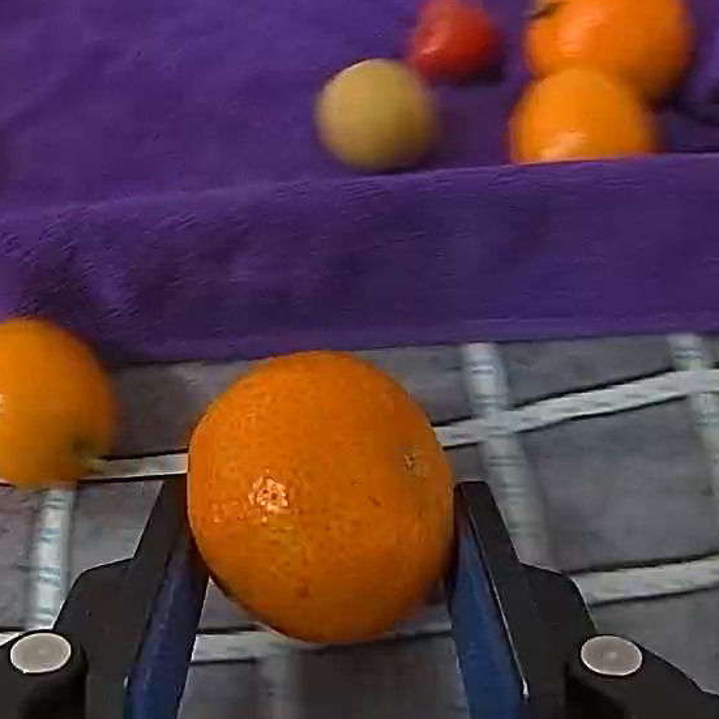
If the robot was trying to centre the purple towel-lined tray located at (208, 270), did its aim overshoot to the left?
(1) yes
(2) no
2
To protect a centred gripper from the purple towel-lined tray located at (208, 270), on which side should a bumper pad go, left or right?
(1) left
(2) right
1
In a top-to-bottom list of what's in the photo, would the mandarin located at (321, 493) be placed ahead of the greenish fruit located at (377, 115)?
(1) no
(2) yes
1
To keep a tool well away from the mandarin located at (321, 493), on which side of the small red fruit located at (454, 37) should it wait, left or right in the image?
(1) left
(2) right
2
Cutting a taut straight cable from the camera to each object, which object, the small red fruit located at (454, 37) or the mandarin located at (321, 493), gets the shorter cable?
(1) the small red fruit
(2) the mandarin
2
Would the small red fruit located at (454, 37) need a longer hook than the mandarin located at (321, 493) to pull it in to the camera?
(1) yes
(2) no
1
